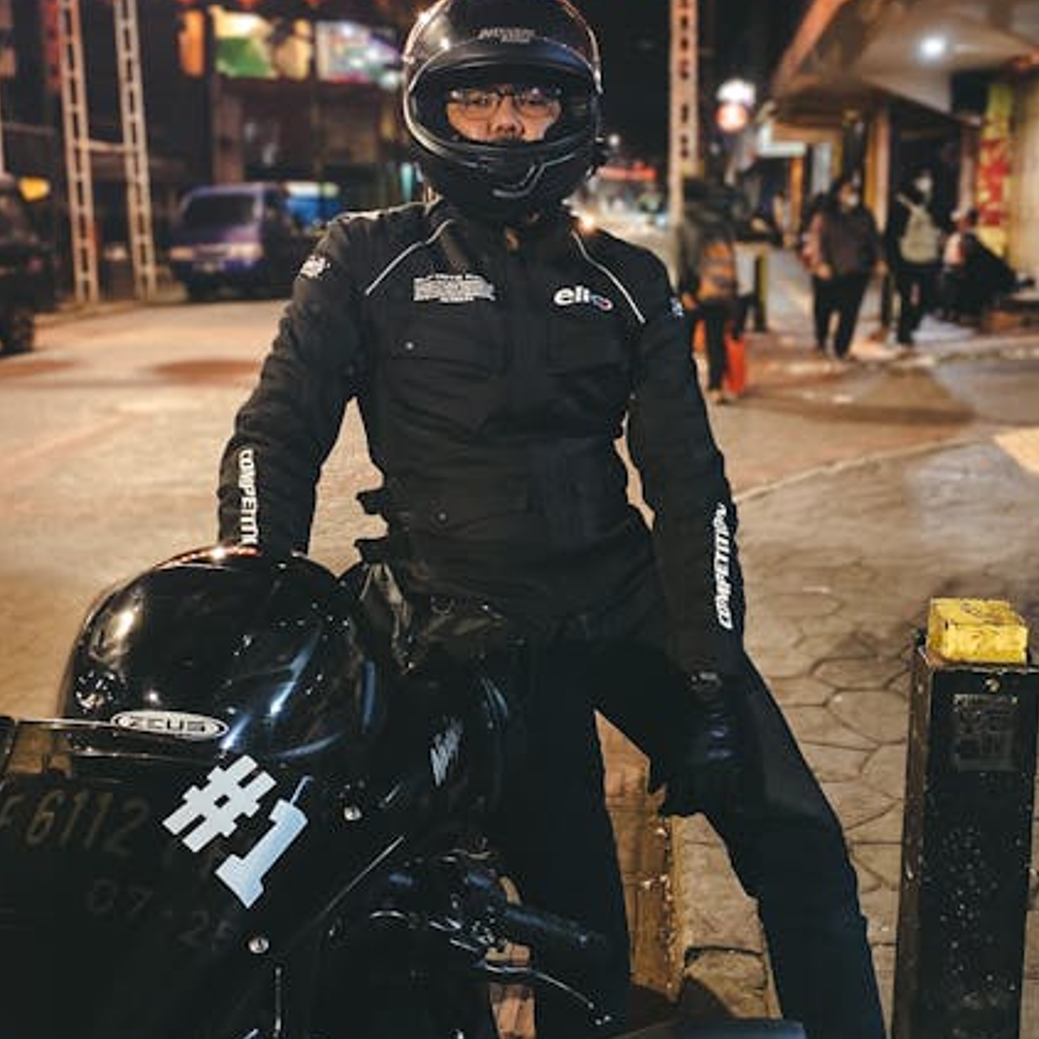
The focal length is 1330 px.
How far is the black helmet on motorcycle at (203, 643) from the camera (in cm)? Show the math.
Endpoints: (74, 639), (385, 704)
Real size ≈ 36.0 cm
Size in pixels = √((385 - 74)² + (704 - 639)²) = 318 px
Distance = focal length × real size / size in pixels = 1330 × 36.0 / 318 = 150.6 cm
